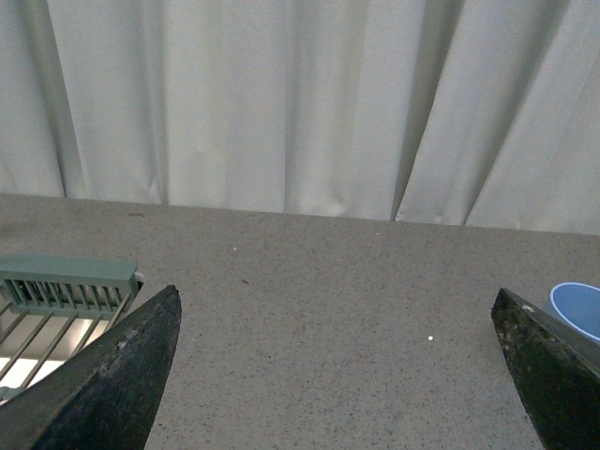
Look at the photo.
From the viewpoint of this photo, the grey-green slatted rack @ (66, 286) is 19 inches away.
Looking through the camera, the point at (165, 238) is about 23 inches away.
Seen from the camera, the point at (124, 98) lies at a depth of 23 inches.
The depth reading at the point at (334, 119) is 22 inches.
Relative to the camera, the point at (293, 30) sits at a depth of 20 inches.
